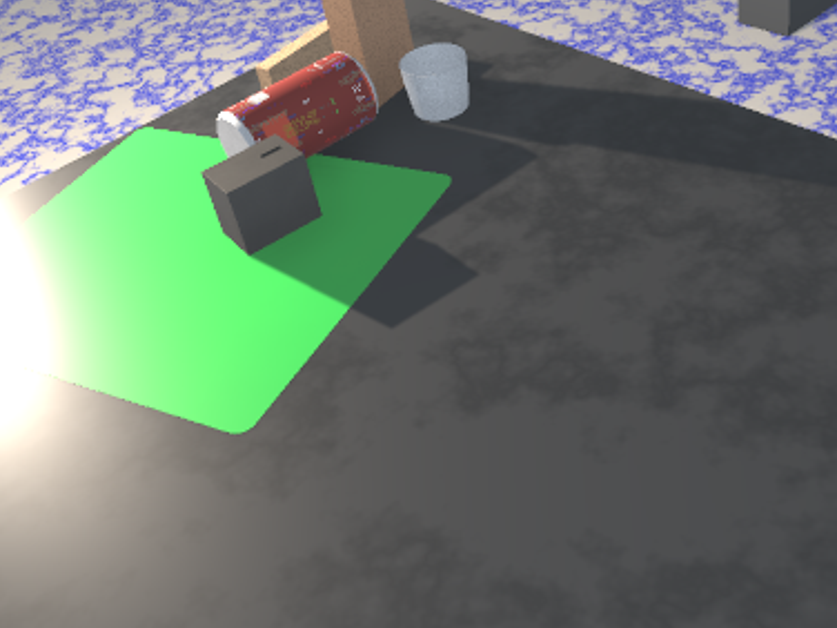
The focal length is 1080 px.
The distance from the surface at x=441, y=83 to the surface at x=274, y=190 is 181 mm.
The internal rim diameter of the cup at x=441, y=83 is 55 mm.
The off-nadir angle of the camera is 50 deg.
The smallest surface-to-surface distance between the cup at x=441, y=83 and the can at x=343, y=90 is 26 mm.
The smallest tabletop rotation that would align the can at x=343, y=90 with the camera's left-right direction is 39 deg.
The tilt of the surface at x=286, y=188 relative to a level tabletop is 90 deg.
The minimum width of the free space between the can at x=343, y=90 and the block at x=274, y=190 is 12 mm.
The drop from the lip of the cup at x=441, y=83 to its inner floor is 42 mm.
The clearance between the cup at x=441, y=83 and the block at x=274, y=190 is 130 mm.
